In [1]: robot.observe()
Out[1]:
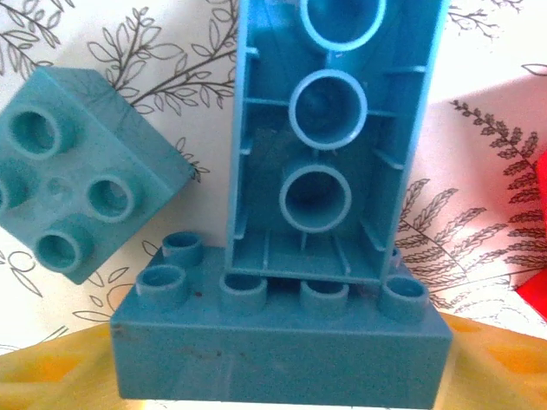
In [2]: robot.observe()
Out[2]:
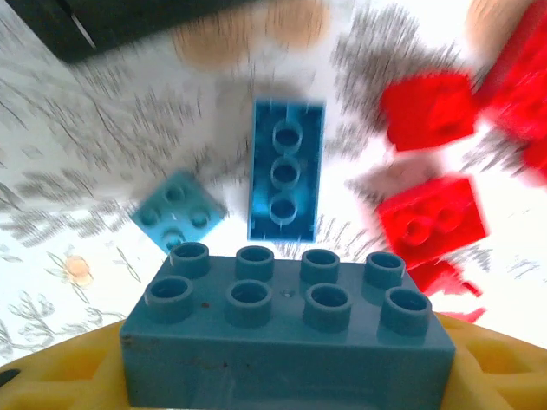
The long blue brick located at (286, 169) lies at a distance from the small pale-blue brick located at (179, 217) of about 5.3 cm.
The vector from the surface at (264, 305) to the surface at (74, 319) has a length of 15.9 cm.
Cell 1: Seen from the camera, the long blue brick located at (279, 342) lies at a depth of 6.4 cm.
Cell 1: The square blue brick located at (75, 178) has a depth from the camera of 6.3 cm.
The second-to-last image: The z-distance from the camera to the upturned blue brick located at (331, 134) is 6.5 cm.
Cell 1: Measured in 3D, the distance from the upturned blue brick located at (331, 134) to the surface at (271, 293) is 3.5 cm.
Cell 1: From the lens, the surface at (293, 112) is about 5.7 cm away.
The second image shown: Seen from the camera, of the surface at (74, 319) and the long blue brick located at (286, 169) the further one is the surface at (74, 319).
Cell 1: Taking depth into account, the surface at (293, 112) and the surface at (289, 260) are 3.1 cm apart.
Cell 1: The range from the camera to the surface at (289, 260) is 7.2 cm.
